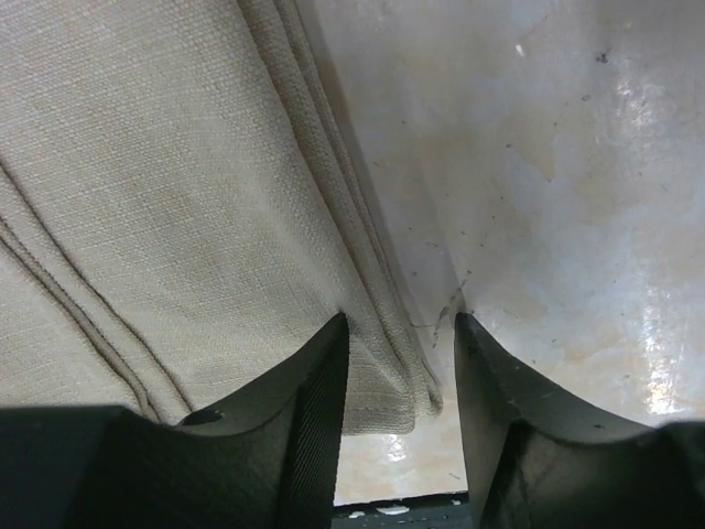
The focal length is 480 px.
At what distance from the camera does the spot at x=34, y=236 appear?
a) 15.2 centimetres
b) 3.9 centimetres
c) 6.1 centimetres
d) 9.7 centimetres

a

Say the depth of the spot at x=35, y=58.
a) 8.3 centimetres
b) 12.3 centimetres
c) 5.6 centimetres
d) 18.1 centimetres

b

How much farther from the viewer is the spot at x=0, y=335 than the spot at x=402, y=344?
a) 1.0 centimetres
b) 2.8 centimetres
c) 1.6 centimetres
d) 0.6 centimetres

b

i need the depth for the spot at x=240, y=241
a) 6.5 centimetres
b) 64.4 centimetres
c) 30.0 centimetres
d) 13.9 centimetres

d

